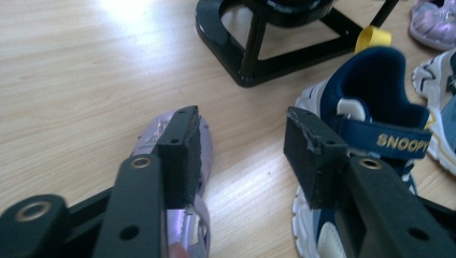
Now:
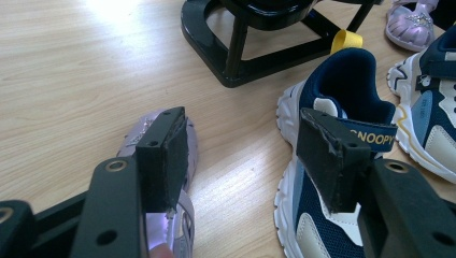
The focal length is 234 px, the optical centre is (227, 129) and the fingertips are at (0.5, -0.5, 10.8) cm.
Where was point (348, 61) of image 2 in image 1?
[375, 60]
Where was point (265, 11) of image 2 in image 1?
[283, 8]
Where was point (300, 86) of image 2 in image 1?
[321, 86]
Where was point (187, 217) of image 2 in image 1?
[202, 225]
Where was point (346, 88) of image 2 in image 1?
[372, 89]
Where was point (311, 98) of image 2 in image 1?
[334, 99]
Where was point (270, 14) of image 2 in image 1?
[289, 11]
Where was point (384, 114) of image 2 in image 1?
[417, 118]
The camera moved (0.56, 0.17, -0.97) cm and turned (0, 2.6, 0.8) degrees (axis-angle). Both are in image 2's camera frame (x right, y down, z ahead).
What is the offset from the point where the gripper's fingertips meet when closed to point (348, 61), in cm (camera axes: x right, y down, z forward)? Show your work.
Match in image 1: (375, 60)
Lens distortion: small
With the camera's turn undone = (375, 60) rotated by (0, -2.6, -0.8) degrees = (360, 60)
Parallax in x = 360 − 348 = 12 px
Pixels from centre = 360 − 227 = 133 px
Depth = (focal length × move right − pixels from centre × move ahead) ÷ parallax = (234 × 0.56 − 133 × (-0.97)) ÷ 12 = (131.04 − (-129.01)) ÷ 12 = 260.05 ÷ 12 = 21.7 cm
Right of the camera = (x − centre x) × depth ÷ focal length = (348 − 227) × 21.7 ÷ 234 = 11.2 cm
Down from the camera = (y − centre y) × depth ÷ focal length = (61 − 129) × 21.7 ÷ 234 = -6.3 cm
From the fingertips = (right, down, depth) − fingertips = (11.2, -6.3, 21.7) − (0.5, -0.5, 10.8) = (10.7, -5.8, 10.9) cm
Between the fingers? no
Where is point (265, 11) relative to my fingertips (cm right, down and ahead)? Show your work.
Match in image 1: (283, 8)
Lens distortion: small
With the camera's turn undone = (283, 8) rotated by (0, -2.6, -0.8) degrees = (270, 8)
Parallax in x = 270 − 265 = 5 px, too small to triangulate
Depth by eye ≈ 22.9 cm
Right of the camera = (x − centre x) × depth ÷ focal length = (265 − 227) × 22.9 ÷ 234 = 3.7 cm
Down from the camera = (y − centre y) × depth ÷ focal length = (11 − 129) × 22.9 ÷ 234 = -11.5 cm
From the fingertips = (right, down, depth) − fingertips = (3.7, -11.5, 22.9) − (0.5, -0.5, 10.8) = (3.2, -11.0, 12.1) cm
Between the fingers? no
